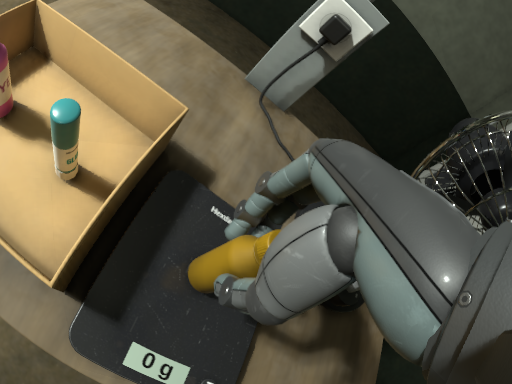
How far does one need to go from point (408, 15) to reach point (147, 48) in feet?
7.107

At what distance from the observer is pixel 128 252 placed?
0.216 m

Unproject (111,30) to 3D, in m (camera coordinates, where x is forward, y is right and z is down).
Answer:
(0.318, -0.233, -0.260)

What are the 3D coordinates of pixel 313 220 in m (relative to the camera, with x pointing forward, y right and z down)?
(0.092, 0.021, 0.010)

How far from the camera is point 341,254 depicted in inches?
3.26

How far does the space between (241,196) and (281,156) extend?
122 mm

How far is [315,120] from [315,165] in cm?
203.1

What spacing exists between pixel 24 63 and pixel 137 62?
170 millimetres

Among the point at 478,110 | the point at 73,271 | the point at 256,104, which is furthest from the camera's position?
the point at 478,110

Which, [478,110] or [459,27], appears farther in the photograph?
[478,110]

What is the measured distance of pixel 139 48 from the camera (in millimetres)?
338

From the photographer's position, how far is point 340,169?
10.4cm

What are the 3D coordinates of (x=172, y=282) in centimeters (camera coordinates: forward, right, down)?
(23.0, -8.0, 8.6)

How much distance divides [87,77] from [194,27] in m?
1.759

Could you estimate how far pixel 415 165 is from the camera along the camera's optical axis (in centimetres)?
220.1

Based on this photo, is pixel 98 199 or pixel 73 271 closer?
pixel 73 271

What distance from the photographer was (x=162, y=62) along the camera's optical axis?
1.166 feet

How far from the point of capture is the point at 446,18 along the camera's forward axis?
1.366 metres

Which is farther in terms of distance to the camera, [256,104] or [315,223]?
[256,104]

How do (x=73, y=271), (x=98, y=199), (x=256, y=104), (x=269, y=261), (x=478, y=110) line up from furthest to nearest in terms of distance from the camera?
(x=478, y=110) > (x=256, y=104) > (x=98, y=199) > (x=73, y=271) > (x=269, y=261)

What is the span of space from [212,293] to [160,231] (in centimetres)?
8.2

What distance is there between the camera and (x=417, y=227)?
0.202 feet

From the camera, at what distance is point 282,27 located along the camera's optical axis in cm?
195.9
